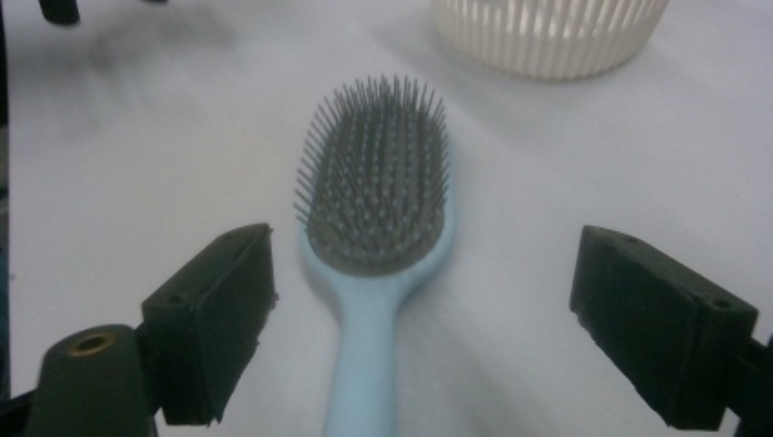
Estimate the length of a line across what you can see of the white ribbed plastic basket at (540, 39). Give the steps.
Physical span ≈ 11.8 cm
Edges: (449, 40), (646, 40)
Apparent span = 646 - 449 = 197 px
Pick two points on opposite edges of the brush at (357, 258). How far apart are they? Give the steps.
Physical span ≈ 6.4 cm
Edges: (307, 262), (447, 252)
Apparent span = √((447 - 307)² + (262 - 252)²) = 140 px
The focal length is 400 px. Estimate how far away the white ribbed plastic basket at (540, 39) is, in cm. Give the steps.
Distance from the camera = focal length × physical span / apparent span = 400 × 11.8 / 197 = 24.0 cm
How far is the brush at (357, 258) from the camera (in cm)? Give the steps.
Distance from the camera = focal length × physical span / apparent span = 400 × 6.4 / 140 = 18.3 cm
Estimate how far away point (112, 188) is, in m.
0.240
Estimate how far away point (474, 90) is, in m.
0.253
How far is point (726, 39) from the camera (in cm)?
25.2
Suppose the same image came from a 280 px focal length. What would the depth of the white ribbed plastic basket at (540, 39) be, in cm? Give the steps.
Distance from the camera = focal length × physical span / apparent span = 280 × 11.8 / 197 = 16.8 cm
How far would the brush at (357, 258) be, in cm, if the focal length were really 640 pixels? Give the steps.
Distance from the camera = focal length × physical span / apparent span = 640 × 6.4 / 140 = 29.3 cm
